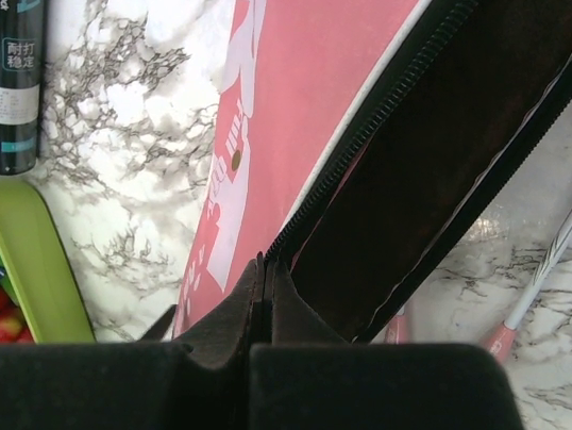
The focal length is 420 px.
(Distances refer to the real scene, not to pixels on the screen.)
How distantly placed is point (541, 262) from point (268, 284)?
17.9cm

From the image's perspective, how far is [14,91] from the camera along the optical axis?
439 mm

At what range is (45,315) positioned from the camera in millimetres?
532

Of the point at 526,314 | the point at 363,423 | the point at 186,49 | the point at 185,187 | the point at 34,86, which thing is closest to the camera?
the point at 363,423

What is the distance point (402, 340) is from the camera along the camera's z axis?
0.270 m

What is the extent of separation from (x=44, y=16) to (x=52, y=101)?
0.304 feet

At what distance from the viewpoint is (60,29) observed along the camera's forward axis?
1.399 feet

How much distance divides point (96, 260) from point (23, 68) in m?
0.236

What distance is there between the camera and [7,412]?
31mm

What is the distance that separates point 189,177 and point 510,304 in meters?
0.274

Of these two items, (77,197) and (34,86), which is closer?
(34,86)

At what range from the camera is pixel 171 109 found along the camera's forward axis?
368mm

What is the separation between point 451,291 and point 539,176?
9.0cm

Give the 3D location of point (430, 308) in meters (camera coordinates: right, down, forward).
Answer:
(0.098, 0.063, 0.283)

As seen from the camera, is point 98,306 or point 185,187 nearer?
point 185,187

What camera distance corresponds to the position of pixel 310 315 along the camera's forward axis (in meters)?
0.094

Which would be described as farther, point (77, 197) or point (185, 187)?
point (77, 197)

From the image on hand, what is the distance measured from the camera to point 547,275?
0.727ft

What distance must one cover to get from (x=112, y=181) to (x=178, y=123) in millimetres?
137

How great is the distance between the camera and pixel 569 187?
21.5 centimetres

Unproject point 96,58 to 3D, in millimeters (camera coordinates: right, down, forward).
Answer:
(-187, -154, 407)

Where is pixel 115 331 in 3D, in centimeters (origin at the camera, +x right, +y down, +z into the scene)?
(-23.2, 15.8, 56.6)

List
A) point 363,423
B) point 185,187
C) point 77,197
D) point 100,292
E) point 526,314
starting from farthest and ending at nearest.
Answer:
point 100,292, point 77,197, point 185,187, point 526,314, point 363,423
